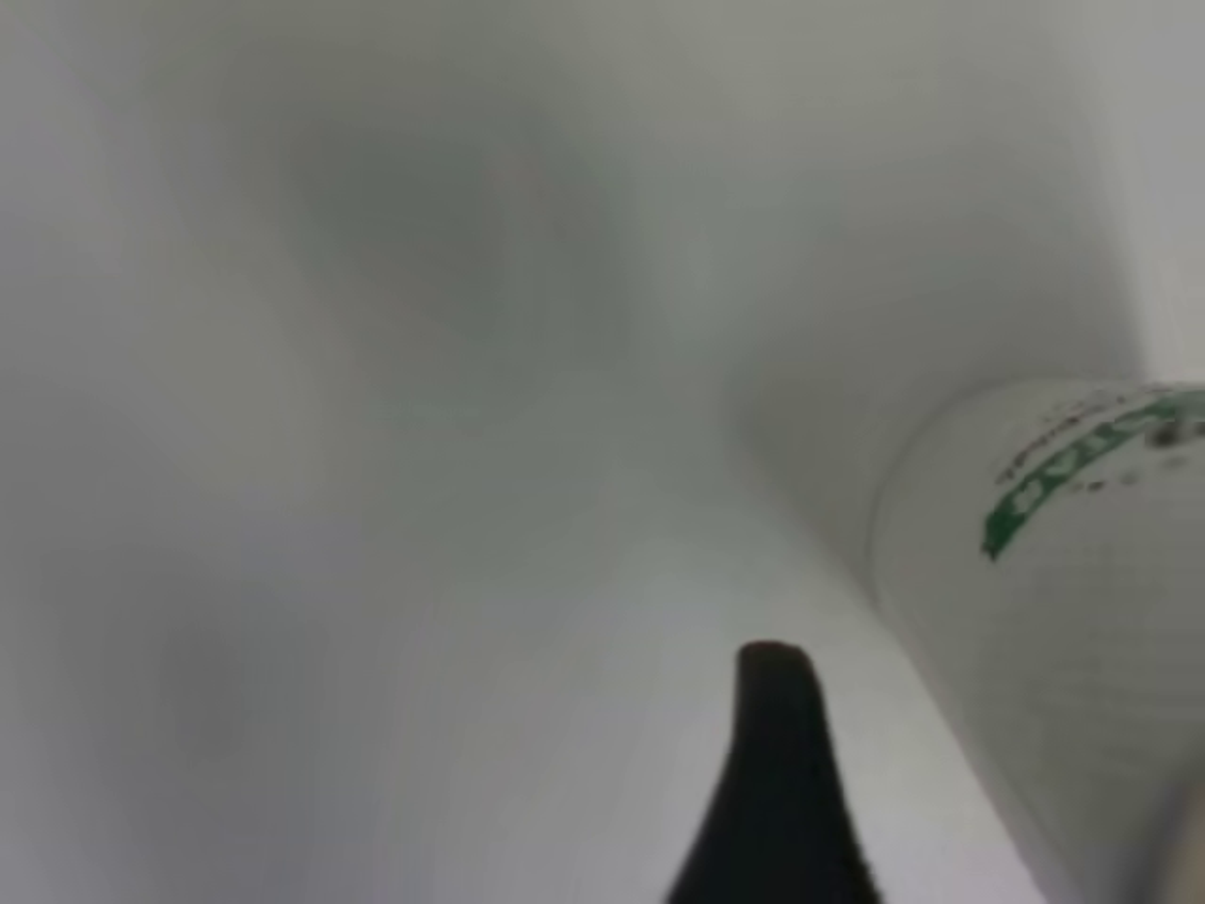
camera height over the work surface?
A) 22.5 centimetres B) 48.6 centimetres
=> A) 22.5 centimetres
